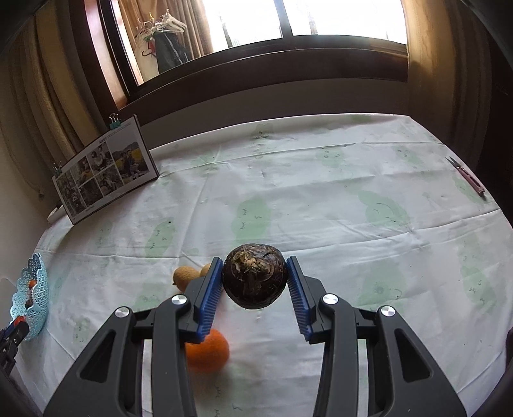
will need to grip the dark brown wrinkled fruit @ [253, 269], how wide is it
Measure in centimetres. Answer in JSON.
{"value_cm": 3}

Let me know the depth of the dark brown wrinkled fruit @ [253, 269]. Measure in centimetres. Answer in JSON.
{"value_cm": 10}

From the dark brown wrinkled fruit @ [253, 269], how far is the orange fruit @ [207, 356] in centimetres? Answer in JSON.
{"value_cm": 8}

